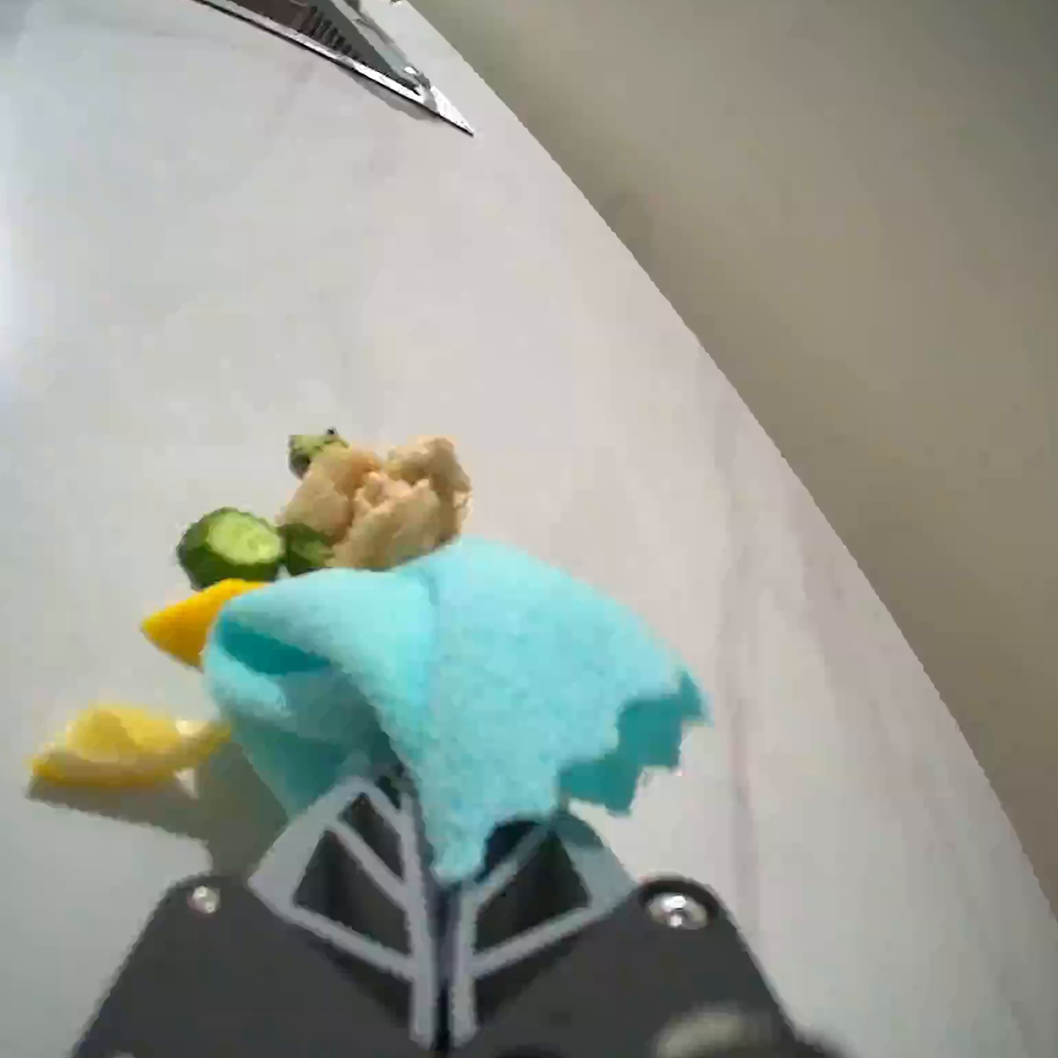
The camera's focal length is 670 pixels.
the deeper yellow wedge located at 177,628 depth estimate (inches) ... 6.2
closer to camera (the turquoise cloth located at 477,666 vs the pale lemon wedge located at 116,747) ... turquoise cloth
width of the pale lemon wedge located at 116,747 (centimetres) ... 1.6
